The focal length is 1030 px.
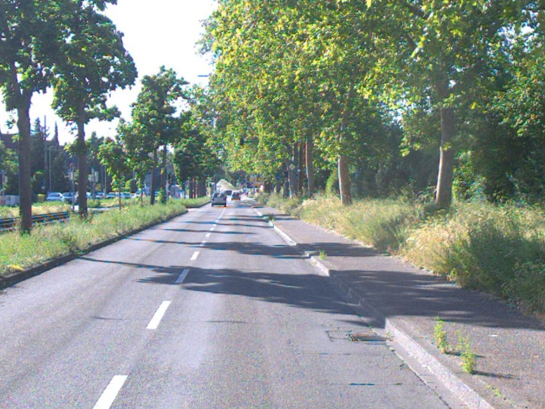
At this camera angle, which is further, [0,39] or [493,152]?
[493,152]

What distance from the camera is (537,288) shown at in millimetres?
12238

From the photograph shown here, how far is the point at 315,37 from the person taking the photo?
27.0 metres

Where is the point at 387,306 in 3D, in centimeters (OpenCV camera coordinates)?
(145, 123, 1307)

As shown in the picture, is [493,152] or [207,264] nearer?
[207,264]

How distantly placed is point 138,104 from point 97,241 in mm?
36973

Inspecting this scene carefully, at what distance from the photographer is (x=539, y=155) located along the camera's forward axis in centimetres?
3476

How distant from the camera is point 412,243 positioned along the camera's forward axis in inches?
833

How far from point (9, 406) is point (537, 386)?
152 inches

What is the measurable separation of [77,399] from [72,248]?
54.8ft

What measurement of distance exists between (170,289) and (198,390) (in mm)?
8115

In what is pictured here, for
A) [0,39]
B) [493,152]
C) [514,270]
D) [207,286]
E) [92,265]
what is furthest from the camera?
[493,152]

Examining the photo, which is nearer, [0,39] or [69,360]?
[69,360]

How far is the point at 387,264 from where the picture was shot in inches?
793

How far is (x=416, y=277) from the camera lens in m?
17.0

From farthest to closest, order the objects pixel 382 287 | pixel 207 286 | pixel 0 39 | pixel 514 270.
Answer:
1. pixel 0 39
2. pixel 207 286
3. pixel 382 287
4. pixel 514 270

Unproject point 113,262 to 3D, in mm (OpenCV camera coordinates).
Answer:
(-3425, 1179, 22106)

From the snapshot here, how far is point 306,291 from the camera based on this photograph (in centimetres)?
1595

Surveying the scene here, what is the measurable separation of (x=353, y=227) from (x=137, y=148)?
17365mm

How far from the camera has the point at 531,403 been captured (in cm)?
710

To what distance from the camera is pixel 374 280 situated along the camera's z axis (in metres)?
16.5

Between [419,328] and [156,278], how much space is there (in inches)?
311

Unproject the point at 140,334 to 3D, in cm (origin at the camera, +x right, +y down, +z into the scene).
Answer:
(-143, 133, 1109)
